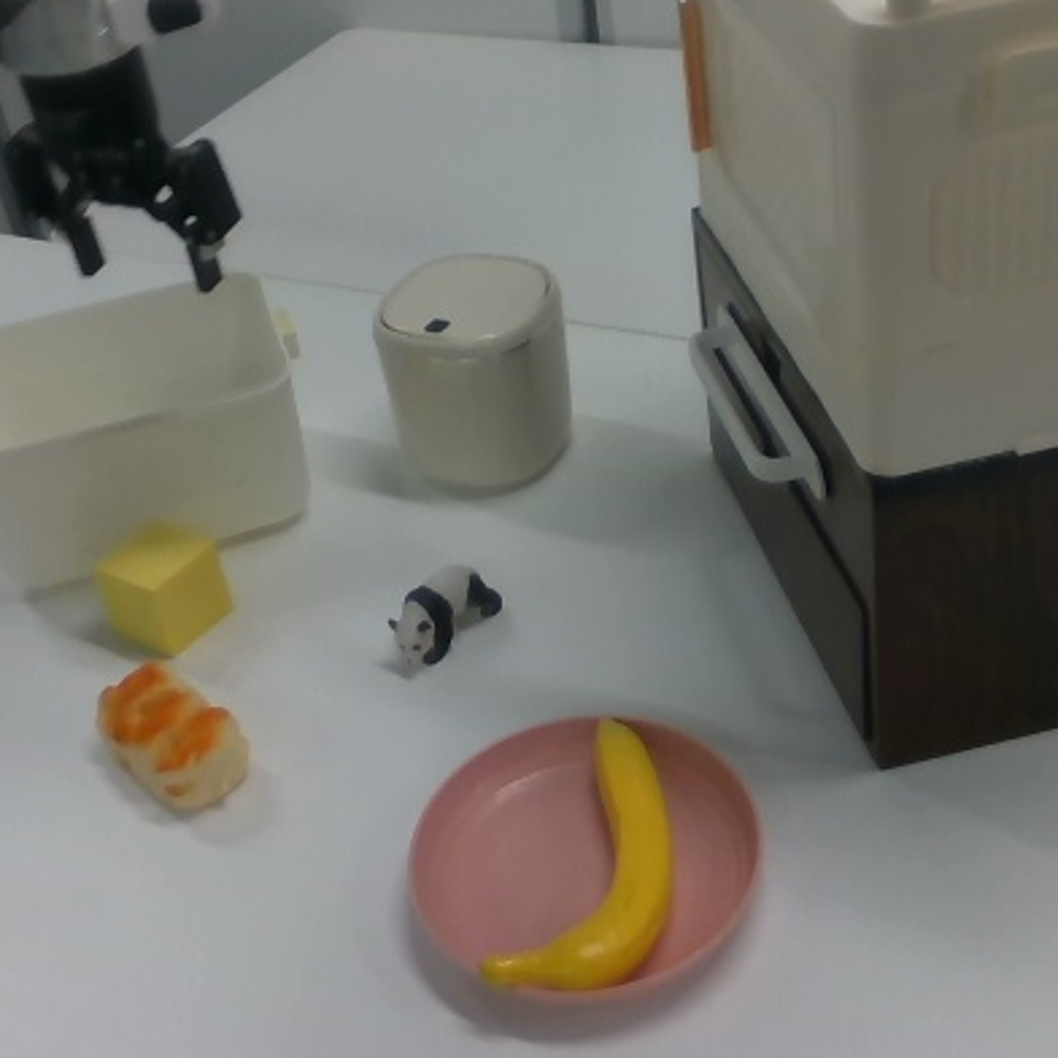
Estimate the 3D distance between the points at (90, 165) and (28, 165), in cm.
4.9
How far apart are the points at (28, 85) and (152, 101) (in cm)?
7.4
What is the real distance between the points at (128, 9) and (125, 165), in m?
0.107
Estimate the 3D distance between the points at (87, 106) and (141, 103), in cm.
3.5
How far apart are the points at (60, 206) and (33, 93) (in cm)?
9.9
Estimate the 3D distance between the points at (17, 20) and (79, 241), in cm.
18.9
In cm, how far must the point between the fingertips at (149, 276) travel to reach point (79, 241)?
5.1
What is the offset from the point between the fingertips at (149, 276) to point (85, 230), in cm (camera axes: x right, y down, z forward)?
-4.3, -3.0, -0.1
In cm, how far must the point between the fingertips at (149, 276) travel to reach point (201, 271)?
5.3
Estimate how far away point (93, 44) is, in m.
0.948
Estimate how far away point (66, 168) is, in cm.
103.9
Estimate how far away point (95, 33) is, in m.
0.946
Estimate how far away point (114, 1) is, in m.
0.944
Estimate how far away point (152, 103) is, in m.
1.008
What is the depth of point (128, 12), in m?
0.952
